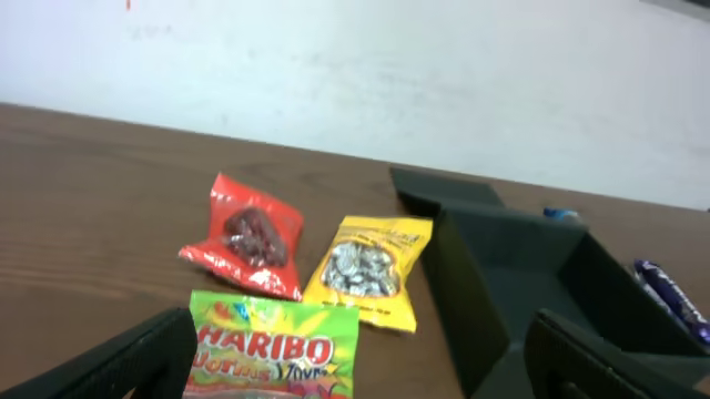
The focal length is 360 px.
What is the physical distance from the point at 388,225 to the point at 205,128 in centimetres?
37.6

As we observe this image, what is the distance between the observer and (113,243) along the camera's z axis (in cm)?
35.4

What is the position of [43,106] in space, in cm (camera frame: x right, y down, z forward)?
(-49.0, -14.5, 55.5)

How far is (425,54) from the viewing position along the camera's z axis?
59.7cm

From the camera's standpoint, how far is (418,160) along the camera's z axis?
70.0 cm

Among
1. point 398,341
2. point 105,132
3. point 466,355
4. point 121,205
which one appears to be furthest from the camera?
point 105,132

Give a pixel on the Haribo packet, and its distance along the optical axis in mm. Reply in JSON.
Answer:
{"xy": [272, 355], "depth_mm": 281}

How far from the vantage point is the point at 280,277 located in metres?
0.324

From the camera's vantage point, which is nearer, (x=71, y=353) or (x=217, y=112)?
(x=71, y=353)

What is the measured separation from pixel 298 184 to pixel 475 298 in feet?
1.007

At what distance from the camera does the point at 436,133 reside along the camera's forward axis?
0.675 metres

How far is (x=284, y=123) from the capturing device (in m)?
0.625

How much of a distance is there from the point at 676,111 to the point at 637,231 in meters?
0.267

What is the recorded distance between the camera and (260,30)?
21.48 inches

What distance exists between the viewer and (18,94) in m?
0.543

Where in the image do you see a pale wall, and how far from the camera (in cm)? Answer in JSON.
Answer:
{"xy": [444, 78], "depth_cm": 62.3}

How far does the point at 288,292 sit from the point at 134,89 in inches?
17.99

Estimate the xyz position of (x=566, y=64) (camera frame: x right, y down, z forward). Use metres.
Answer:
(0.372, -0.241, 0.638)

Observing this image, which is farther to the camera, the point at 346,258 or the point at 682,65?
the point at 682,65
